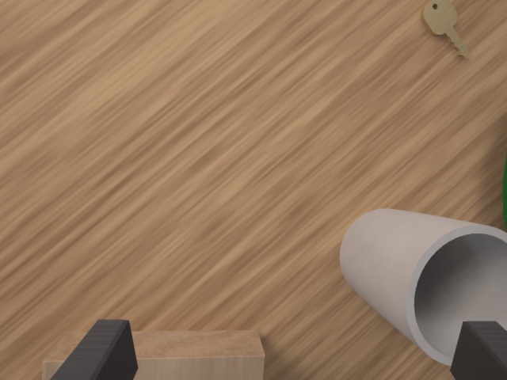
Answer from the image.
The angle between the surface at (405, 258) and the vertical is 0°.
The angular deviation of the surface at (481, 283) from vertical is 1°.
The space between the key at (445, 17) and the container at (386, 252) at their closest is 12.0 centimetres.
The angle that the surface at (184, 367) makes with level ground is 0°.
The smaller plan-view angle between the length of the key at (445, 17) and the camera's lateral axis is 50°.
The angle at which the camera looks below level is 80°.
